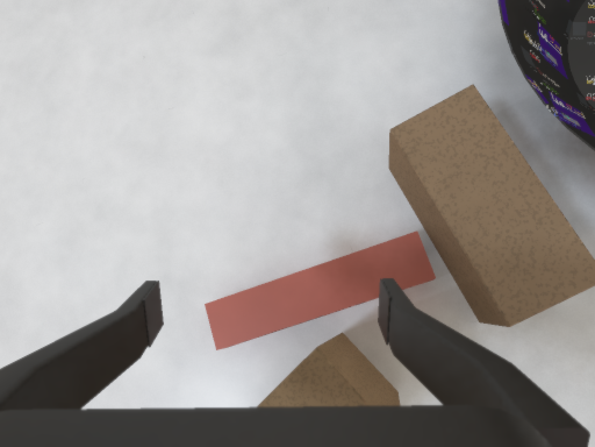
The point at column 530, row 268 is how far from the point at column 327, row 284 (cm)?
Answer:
11.4
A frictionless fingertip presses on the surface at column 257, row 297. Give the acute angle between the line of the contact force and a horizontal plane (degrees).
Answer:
90
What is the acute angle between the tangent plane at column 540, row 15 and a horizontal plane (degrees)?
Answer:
49
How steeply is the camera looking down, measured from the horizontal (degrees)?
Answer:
74
